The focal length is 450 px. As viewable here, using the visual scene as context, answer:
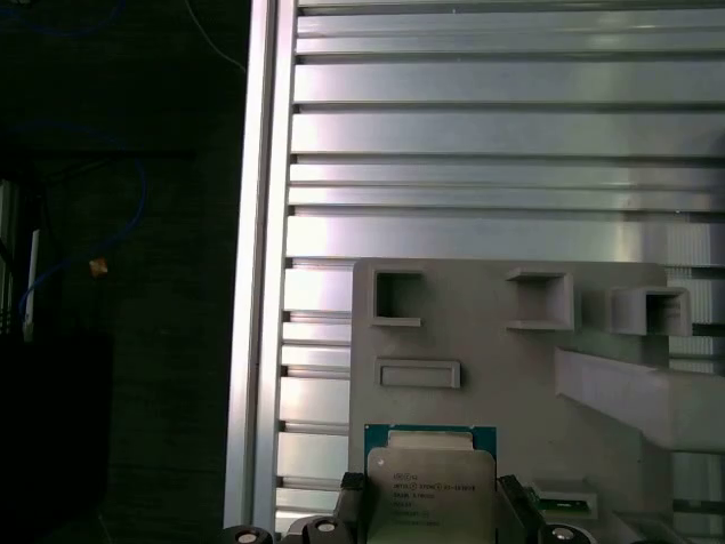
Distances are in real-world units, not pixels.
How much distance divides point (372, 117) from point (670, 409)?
26.4 centimetres

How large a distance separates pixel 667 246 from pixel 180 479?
1.211 metres

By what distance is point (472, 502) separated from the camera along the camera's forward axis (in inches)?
4.94

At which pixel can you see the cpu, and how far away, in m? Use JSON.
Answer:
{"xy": [429, 487], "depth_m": 0.128}

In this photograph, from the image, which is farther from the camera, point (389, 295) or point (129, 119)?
point (129, 119)

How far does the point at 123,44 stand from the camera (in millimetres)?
1278

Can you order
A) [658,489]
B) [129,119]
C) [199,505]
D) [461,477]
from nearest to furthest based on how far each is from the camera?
[461,477] < [658,489] < [199,505] < [129,119]

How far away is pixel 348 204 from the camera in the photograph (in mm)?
338

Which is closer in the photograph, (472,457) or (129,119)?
(472,457)

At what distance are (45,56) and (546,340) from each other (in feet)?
5.195

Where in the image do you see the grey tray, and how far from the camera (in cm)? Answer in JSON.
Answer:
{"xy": [490, 362], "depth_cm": 31.2}

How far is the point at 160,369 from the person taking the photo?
1180mm

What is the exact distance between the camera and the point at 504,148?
0.330 m

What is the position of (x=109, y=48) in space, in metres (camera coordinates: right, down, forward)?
(-0.722, -0.636, 1.281)

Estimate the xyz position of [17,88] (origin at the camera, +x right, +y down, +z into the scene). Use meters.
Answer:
(-0.991, -0.527, 1.294)

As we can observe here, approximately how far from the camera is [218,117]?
4.040 ft

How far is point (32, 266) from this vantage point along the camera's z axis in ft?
3.206

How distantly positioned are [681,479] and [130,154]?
1.327m

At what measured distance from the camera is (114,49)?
1.279 m
